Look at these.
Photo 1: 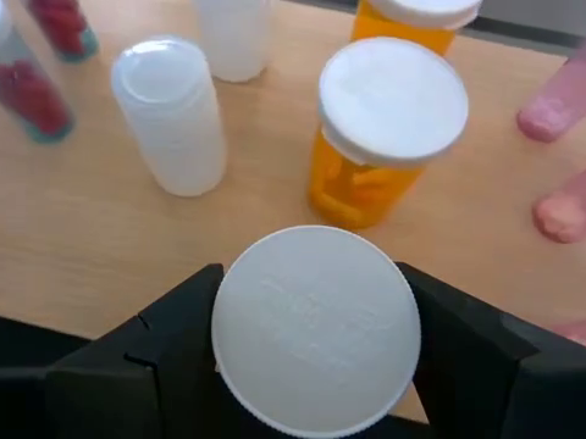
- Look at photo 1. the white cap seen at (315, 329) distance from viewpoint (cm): 8.2
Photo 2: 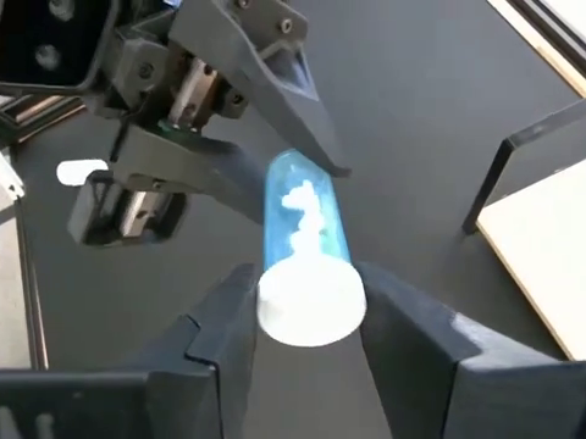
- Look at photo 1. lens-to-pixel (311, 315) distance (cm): 8.3
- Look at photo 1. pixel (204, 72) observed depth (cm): 12.5
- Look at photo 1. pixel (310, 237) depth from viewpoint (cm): 9.0
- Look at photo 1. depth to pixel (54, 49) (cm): 19.3
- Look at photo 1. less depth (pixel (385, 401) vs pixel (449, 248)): pixel (385, 401)
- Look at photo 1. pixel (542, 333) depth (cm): 6.8
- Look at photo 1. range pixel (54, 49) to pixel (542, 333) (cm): 23.0
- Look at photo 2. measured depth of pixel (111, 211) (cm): 19.1
